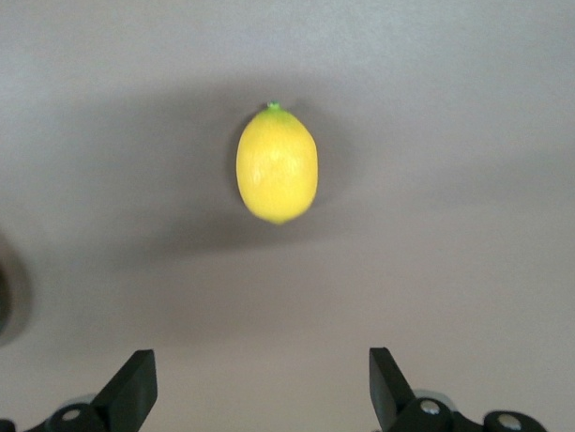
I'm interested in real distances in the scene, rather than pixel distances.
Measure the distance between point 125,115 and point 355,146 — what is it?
0.635 feet

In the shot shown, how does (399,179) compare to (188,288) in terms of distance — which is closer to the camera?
(399,179)

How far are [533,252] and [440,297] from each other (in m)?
0.10

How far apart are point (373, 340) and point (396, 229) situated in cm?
13.2

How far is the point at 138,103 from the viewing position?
11.68 inches

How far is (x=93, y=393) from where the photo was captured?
1.376ft

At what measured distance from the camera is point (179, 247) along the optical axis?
0.35 metres

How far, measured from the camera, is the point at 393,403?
4.46 inches

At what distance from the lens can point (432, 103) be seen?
29.7 centimetres

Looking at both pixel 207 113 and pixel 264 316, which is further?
pixel 264 316

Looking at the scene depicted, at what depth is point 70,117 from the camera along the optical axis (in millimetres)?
301

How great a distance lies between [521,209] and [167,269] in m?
0.34

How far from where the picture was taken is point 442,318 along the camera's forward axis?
0.38 meters

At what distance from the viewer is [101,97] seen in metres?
0.29

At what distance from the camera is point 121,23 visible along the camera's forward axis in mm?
274

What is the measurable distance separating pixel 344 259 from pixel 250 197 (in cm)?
12.7

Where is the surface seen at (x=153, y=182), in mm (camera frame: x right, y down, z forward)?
(-119, -30, 322)

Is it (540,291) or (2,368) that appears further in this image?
(2,368)

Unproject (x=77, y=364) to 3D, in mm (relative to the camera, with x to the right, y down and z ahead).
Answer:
(-237, 168, 403)

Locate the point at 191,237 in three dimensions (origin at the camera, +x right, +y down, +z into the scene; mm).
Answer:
(-90, 20, 343)

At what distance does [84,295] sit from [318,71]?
12.32 inches

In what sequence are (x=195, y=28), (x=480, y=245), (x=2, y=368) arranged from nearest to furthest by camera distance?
(x=195, y=28), (x=480, y=245), (x=2, y=368)

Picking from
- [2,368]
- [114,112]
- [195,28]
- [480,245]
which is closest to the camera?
[195,28]
